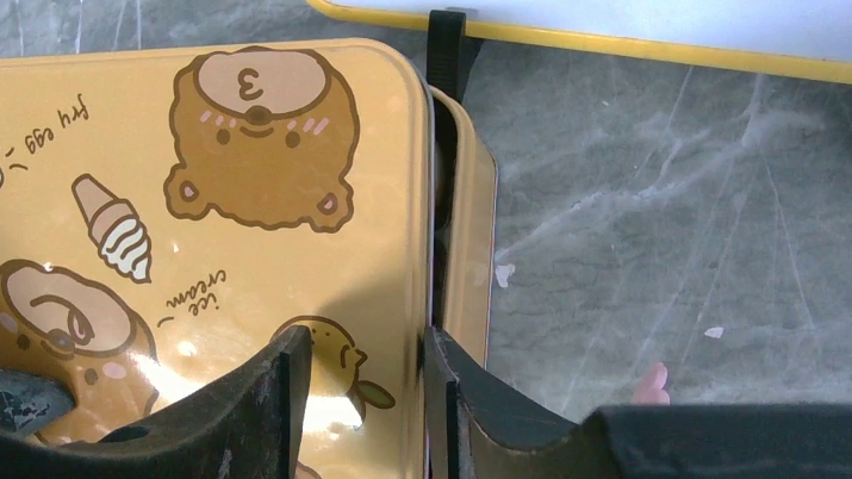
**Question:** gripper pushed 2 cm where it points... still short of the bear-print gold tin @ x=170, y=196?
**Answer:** yes

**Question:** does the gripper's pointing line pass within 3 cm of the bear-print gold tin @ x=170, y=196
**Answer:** no

